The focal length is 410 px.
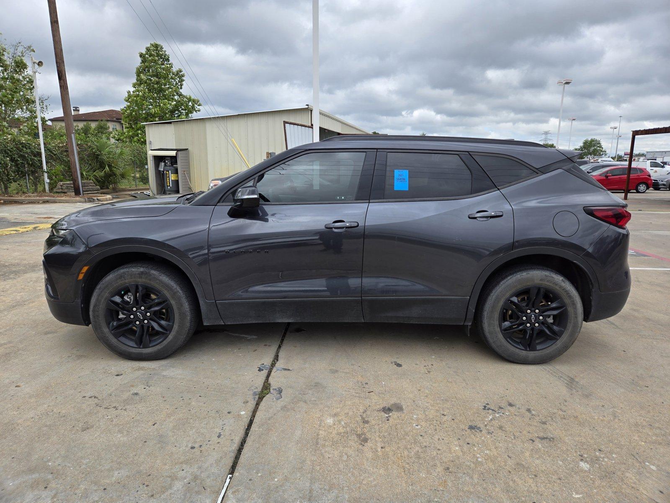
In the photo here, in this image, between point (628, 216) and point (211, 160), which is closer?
point (628, 216)

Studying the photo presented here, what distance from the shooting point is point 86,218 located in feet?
10.5

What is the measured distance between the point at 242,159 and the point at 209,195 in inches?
613

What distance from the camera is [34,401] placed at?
2682mm

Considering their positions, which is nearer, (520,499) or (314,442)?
(520,499)

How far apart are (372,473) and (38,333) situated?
3341 mm

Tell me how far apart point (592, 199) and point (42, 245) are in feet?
27.2

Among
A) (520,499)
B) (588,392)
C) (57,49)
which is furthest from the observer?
(57,49)

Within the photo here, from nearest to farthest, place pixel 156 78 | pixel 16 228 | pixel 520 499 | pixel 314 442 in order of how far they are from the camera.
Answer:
pixel 520 499 → pixel 314 442 → pixel 16 228 → pixel 156 78

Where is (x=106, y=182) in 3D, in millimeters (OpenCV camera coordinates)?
(-11469, -3480, 20734)

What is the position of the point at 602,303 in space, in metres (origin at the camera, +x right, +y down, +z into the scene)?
(2.03, 0.40, 3.13)

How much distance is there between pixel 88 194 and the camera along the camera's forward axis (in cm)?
1780

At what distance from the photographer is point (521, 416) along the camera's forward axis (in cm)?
257

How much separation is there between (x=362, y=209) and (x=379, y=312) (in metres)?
0.80

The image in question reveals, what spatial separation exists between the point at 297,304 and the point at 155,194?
1844 cm

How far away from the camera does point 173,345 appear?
126 inches

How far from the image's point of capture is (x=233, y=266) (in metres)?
3.06

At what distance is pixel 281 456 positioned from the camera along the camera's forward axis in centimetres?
220

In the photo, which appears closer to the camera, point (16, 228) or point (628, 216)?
point (628, 216)

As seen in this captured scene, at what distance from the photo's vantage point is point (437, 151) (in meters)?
3.22

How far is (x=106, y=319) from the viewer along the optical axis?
3.14 meters

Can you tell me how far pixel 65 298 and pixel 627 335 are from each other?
485 centimetres

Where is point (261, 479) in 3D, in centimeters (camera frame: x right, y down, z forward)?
(-36, 113, 204)
